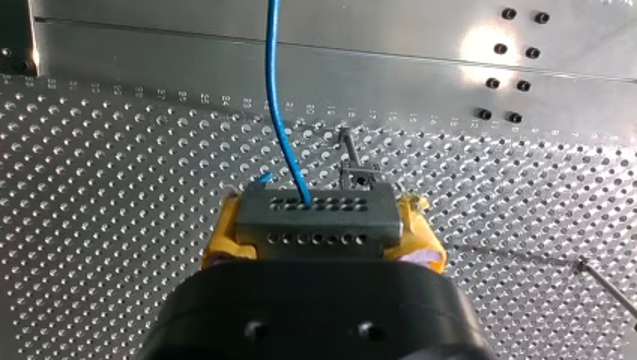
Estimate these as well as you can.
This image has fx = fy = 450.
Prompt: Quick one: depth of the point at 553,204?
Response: 0.471 meters

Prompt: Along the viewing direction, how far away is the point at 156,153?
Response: 0.443 meters

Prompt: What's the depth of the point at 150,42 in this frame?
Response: 0.404 meters

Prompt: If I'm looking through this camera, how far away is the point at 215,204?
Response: 0.463 meters

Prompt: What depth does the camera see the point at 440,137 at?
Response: 0.444 meters

